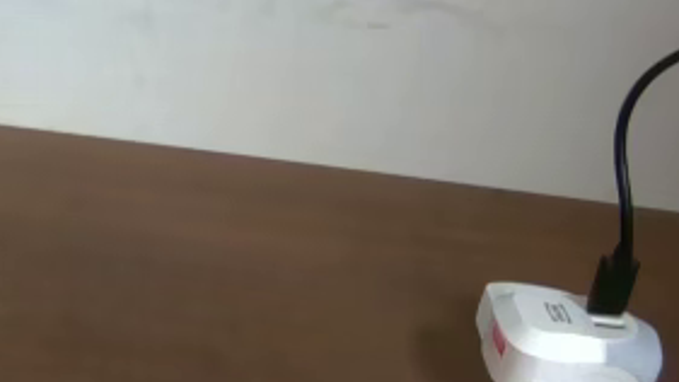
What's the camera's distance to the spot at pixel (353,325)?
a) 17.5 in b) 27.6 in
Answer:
a)
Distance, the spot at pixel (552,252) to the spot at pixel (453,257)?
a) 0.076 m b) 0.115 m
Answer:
a)
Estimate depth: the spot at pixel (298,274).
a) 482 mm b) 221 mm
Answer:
a)
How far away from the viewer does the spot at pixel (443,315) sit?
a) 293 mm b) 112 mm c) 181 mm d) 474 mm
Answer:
d)
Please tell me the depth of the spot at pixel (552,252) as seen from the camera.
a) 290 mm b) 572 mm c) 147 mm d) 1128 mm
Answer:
b)
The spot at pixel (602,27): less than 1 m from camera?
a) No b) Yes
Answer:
b)
